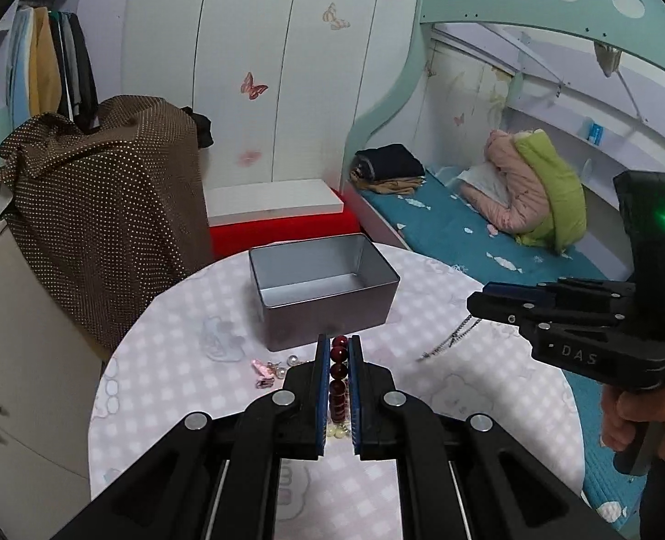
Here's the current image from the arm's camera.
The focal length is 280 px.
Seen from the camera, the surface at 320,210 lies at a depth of 1.220 metres.
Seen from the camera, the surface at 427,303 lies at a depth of 0.361 metres.
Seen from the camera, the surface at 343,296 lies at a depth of 0.264 metres.
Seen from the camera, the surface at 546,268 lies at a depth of 1.007 metres.
